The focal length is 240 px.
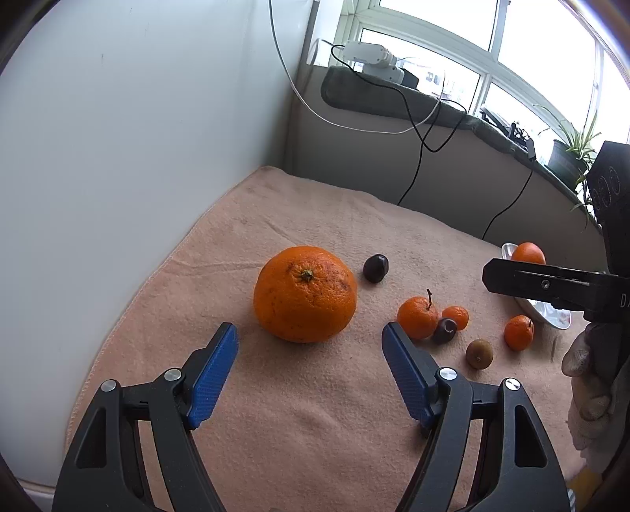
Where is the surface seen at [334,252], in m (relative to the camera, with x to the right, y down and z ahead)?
(0.026, -0.010, 0.251)

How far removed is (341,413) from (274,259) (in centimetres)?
11.5

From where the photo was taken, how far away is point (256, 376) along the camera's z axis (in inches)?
5.67

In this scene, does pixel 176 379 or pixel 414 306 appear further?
pixel 414 306

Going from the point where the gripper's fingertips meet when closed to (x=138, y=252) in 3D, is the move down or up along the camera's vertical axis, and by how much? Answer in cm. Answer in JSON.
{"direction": "up", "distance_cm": 4.2}

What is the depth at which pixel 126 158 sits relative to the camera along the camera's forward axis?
10.8 cm

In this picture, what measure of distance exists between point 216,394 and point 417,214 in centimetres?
36.9

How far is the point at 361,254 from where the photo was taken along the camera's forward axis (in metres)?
0.26

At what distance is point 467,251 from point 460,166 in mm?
220

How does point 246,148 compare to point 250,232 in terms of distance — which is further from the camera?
point 246,148

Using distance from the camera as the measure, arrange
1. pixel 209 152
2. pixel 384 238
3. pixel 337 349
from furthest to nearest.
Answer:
pixel 384 238
pixel 209 152
pixel 337 349

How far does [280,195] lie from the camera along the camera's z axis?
0.31 meters

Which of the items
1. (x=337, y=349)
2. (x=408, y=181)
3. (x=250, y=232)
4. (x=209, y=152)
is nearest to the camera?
(x=337, y=349)

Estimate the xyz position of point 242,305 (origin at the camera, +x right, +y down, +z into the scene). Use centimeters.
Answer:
(-5.3, 3.4, 18.3)

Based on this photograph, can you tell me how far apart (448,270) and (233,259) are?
0.814ft

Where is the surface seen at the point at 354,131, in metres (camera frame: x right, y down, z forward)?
(0.087, -0.258, 0.423)

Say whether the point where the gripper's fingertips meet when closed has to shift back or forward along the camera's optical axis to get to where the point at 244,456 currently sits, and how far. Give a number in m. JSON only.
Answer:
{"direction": "back", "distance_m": 0.028}

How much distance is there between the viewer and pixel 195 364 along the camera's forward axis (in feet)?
0.25

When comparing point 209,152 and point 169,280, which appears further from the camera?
point 209,152

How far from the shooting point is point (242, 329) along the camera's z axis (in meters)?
0.17

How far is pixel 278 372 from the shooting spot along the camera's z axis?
0.15m

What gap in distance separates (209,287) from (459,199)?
0.51m

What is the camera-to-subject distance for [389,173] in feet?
1.50

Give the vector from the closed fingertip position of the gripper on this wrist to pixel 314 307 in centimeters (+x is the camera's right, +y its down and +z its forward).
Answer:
(0.2, -0.8, 1.3)

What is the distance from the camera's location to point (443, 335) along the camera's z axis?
0.594 ft

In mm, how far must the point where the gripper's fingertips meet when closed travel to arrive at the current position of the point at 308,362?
46

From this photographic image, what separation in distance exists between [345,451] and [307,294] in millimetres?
105
